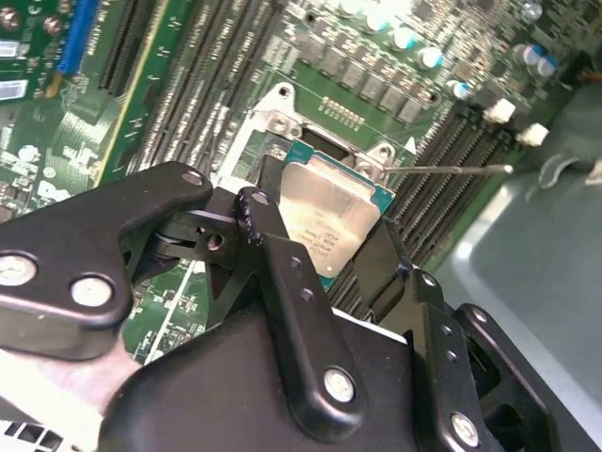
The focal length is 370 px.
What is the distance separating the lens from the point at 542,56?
163mm

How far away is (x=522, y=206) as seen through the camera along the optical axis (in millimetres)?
180

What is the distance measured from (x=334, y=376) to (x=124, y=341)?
0.201m

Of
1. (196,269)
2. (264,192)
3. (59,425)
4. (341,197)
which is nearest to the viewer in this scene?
(59,425)

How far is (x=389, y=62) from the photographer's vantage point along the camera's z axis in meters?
0.168

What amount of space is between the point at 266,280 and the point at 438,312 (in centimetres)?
5.1

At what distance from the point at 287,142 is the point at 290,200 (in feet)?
0.151

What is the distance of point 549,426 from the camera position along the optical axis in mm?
83

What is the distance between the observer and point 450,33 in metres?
0.164

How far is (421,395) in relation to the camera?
0.074 metres

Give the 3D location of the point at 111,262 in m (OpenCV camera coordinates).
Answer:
(-0.033, 0.007, 0.065)

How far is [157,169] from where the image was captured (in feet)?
0.323

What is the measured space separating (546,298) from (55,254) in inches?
6.42

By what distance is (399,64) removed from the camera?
168 millimetres

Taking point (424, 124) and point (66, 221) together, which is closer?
point (66, 221)

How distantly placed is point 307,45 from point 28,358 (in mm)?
148

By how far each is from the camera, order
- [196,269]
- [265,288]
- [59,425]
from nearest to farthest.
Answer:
[59,425]
[265,288]
[196,269]

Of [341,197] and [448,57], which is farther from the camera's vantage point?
[448,57]

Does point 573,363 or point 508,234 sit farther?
point 508,234

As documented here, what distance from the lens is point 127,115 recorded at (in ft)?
0.469

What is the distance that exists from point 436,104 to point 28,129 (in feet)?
0.634

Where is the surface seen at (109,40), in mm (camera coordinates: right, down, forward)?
(-83, -80, 160)

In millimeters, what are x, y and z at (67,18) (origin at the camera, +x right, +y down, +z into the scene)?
(-90, -80, 143)
